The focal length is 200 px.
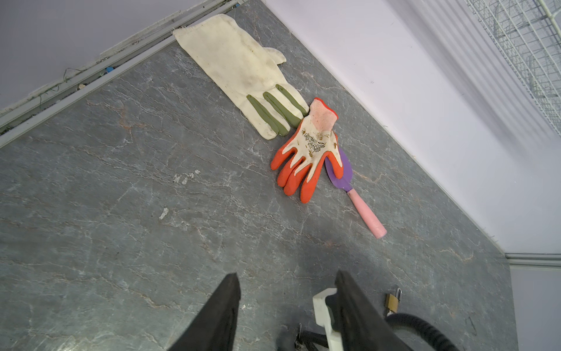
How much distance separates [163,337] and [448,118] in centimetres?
69.0

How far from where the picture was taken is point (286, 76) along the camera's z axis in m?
0.440

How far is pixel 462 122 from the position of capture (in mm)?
492

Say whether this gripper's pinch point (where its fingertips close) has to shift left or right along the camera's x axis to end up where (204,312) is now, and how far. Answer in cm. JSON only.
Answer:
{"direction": "left", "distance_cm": 2.7}

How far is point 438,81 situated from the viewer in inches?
18.04

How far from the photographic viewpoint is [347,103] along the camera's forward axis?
51.3 cm

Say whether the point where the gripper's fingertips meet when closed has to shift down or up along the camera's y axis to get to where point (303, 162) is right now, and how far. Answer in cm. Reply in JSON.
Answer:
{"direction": "up", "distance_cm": 6.9}

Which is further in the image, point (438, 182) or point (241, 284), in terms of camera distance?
point (438, 182)

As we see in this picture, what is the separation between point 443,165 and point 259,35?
61.3cm

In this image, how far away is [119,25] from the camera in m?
0.310

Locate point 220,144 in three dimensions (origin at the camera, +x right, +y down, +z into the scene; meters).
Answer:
(-0.105, -0.044, 0.325)

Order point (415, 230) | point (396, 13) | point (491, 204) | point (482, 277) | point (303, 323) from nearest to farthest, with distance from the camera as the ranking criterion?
1. point (303, 323)
2. point (396, 13)
3. point (415, 230)
4. point (482, 277)
5. point (491, 204)

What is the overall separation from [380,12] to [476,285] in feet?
2.310

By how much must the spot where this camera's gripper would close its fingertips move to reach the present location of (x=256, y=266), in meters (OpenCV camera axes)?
(-0.042, 0.081, 0.202)

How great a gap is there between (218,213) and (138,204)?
100mm

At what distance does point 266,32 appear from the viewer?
452 mm

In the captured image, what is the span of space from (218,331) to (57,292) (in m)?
0.258

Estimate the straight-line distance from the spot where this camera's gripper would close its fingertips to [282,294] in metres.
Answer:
0.242

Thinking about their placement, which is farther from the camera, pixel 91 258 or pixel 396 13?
pixel 396 13

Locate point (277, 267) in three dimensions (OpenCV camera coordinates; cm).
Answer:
(-1.1, 13.9, 31.0)

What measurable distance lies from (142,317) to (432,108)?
67.8 centimetres

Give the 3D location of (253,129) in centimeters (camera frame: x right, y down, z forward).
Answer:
(-5.6, -7.4, 36.2)

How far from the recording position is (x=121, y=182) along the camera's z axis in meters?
0.252

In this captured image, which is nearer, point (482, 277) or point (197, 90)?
point (197, 90)

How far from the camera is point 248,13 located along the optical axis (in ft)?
1.459

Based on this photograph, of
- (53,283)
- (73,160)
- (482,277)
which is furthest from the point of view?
(482,277)

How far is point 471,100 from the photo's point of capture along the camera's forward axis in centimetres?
45.5
